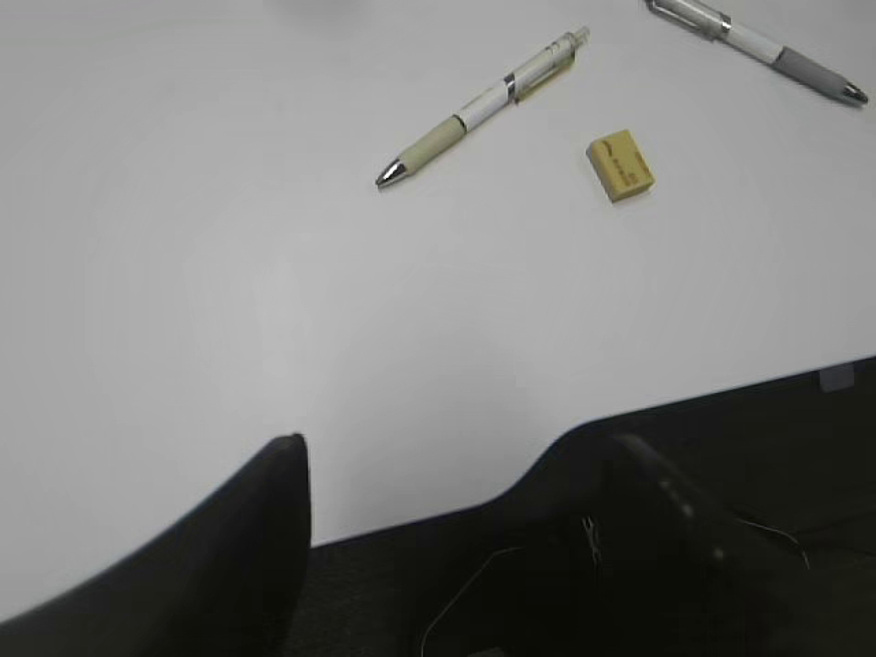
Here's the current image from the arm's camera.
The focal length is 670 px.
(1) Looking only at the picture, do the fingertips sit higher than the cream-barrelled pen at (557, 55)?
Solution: No
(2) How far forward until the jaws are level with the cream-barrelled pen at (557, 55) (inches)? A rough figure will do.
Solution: 11 inches
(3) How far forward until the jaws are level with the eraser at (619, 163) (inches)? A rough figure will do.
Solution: 10 inches
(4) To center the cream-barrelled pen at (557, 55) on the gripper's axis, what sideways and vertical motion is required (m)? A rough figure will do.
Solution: Right: 0.06 metres / up: 0.07 metres
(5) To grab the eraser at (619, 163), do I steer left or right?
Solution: Right
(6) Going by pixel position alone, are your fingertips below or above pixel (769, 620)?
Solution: Above
